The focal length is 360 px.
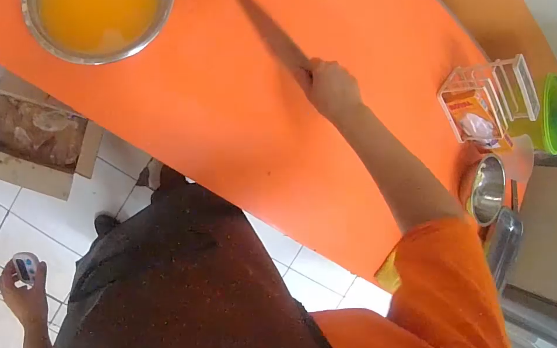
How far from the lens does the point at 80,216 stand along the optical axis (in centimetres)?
127.7

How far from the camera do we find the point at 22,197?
1178 mm

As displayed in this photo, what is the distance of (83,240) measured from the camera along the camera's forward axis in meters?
1.308

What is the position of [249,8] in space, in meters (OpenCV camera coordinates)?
(-0.039, -0.298, 0.604)

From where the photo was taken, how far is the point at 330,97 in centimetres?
54.2

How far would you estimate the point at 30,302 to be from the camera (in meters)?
0.506

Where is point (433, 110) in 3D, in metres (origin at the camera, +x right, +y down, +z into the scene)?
(0.411, -0.147, 0.856)

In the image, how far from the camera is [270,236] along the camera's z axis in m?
0.668

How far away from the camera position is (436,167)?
90.6 centimetres

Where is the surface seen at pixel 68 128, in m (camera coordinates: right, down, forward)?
(-0.722, -0.156, 1.085)

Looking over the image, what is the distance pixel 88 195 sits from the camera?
127.4 centimetres

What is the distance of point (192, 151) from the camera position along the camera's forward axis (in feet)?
1.982
